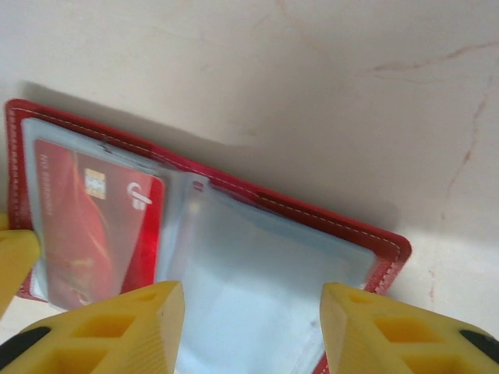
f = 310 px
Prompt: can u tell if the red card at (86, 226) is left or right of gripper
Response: Easy: left.

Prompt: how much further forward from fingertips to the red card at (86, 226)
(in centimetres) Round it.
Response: Close to 3 cm.

